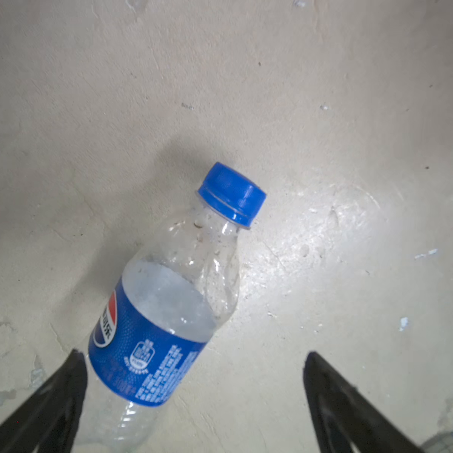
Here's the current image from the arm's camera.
1. The blue label stays where it is. Does the blue cap seen at x=227, y=191 need to be moved left or right to reach it?
left
2. Hey, if the robot just pushed the gripper straight forward, would it end up within 2.9 cm of the blue-labelled bottle? Reply YES or NO.
YES
3. Quick question: up or down in the image to get the gripper closer to the blue cap seen at x=227, y=191?
up
